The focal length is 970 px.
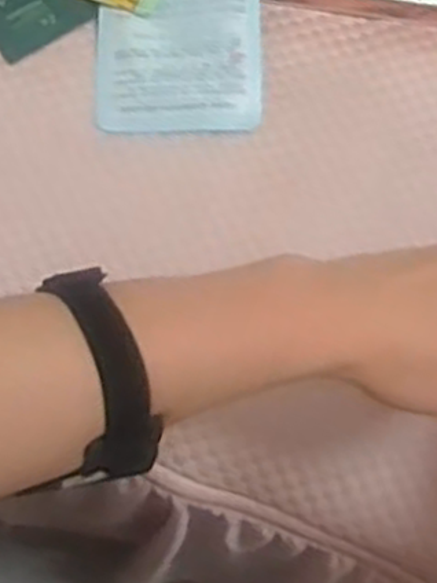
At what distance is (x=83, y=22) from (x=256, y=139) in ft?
0.47

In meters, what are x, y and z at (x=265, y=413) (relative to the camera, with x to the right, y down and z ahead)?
(0.026, 0.070, 0.571)

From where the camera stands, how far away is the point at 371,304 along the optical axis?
0.43m

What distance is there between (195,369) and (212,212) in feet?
0.76

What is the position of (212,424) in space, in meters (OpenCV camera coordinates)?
(-0.004, 0.077, 0.571)

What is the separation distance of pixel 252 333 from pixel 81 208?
223 millimetres

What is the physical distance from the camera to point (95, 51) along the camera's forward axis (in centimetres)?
64.0

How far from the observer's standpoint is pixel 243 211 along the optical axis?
61.7 centimetres

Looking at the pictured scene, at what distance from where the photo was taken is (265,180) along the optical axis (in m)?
0.62

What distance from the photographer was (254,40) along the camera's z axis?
0.64 m

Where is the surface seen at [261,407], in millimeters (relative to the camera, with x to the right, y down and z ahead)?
(24, 67, 570)

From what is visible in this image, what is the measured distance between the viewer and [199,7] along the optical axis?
2.092ft

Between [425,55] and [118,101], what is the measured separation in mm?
214

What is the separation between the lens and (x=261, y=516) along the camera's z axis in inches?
22.79

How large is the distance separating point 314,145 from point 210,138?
0.07 metres

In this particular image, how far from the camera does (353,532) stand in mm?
580

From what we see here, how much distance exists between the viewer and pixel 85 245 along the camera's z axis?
1.936 feet

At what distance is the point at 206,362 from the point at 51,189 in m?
0.24
